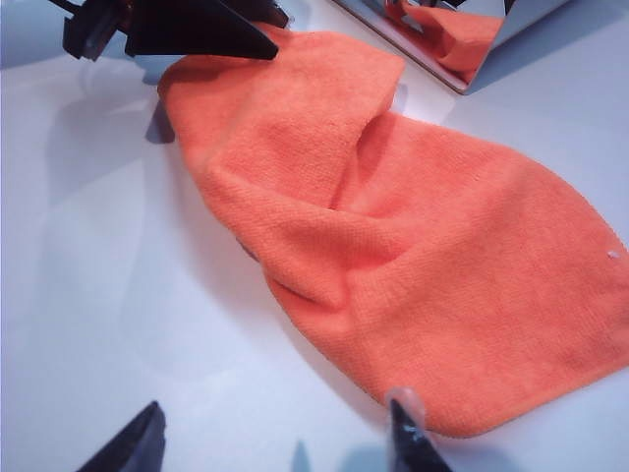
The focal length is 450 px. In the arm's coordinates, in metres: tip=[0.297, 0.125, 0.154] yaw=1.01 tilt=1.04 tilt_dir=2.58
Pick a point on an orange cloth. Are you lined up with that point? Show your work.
Orange cloth: pixel (437, 263)
Going straight down, the gripper lands at: (302, 442)
Error right in the image ≈ 0.061 m
Error up in the image ≈ 0.075 m
Image right, in the arm's axes = (cos(yaw), sin(yaw)) = (cos(1.01), sin(1.01)) = (0.532, 0.847)
Image up, in the arm's axes = (-sin(yaw), cos(yaw)) = (-0.847, 0.532)
Move = error right × image right + error up × image up = 0.061 × (0.532, 0.847) + 0.075 × (-0.847, 0.532) = (-0.031, 0.092) m
Goal = tip + move = (0.297, 0.125) + (-0.031, 0.092) = (0.266, 0.217) m
Distance to move = √((-0.031)² + 0.092²) = 0.097 m
Lined up (within 0.02 m)? 0.097 ≥ 0.02, so no
